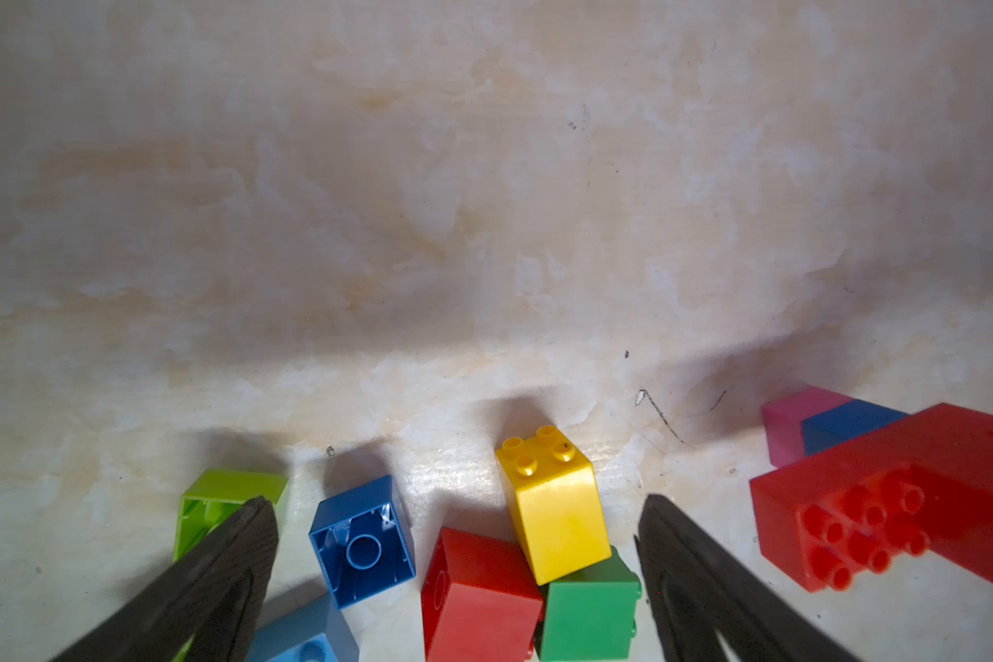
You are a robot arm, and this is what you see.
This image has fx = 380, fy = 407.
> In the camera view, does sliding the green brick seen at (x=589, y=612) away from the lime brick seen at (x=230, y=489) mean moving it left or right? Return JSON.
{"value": "right"}
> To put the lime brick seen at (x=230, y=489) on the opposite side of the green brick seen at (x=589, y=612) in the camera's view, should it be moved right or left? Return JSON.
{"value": "right"}
